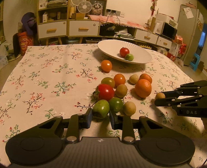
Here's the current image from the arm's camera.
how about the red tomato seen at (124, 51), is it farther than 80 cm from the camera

no

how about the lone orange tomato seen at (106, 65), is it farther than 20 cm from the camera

yes

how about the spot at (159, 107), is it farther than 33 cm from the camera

no

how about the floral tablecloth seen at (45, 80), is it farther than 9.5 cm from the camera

yes

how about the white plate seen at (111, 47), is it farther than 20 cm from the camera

yes

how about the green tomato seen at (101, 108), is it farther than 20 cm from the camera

no

